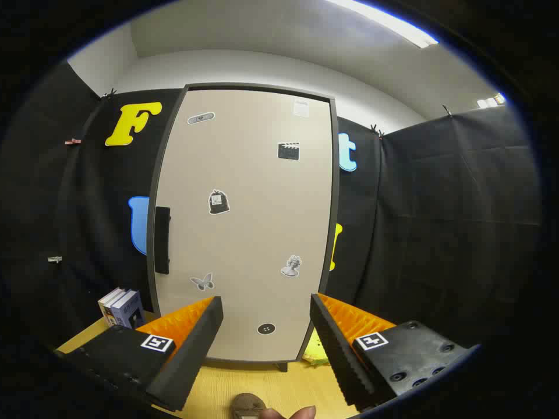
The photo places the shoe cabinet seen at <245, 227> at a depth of 332 mm.
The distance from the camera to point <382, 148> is 1004 mm.
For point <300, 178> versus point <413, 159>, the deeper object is point <413, 159>.
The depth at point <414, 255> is 723 mm.
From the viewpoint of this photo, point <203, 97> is 337 mm away.
